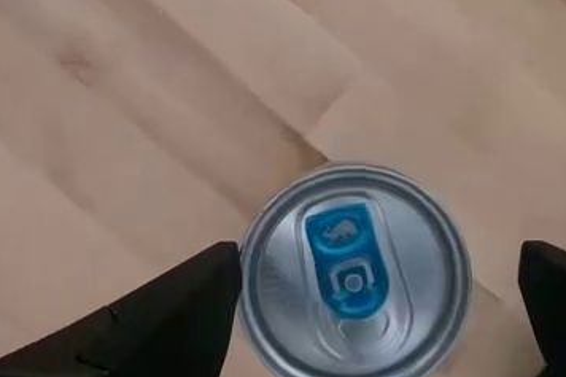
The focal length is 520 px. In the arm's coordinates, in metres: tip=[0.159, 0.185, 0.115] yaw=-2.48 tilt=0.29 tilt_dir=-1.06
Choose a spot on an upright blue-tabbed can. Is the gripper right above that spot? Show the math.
Upright blue-tabbed can: pixel (356, 277)
Spot straight below the gripper: (385, 258)
Error right in the image ≈ -0.005 m
Error up in the image ≈ -0.004 m
Image right, in the arm's axes = (cos(yaw), sin(yaw)) = (cos(-2.48), sin(-2.48)) = (-0.789, -0.614)
Image up, in the arm's axes = (-sin(yaw), cos(yaw)) = (0.614, -0.789)
Move = error right · image right + error up · image up = -0.005 · (-0.789, -0.614) + (-0.004) · (0.614, -0.789) = (0.001, 0.006) m
Target = tip + move = (0.159, 0.185) + (0.001, 0.006) = (0.160, 0.191) m
Length of the move = √(0.001² + 0.006²) = 0.006 m
Lined up (within 0.02 m)? 0.006 < 0.02, so yes
